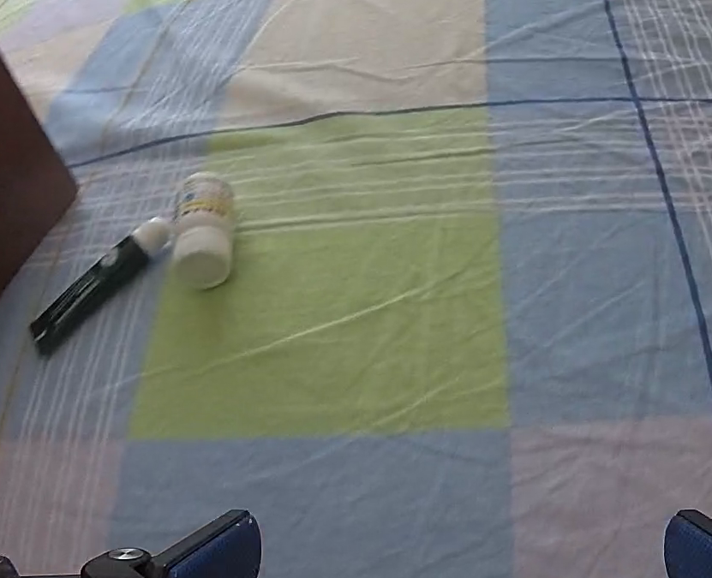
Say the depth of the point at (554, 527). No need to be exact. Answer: approx. 19 centimetres
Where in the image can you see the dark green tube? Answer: (97, 285)
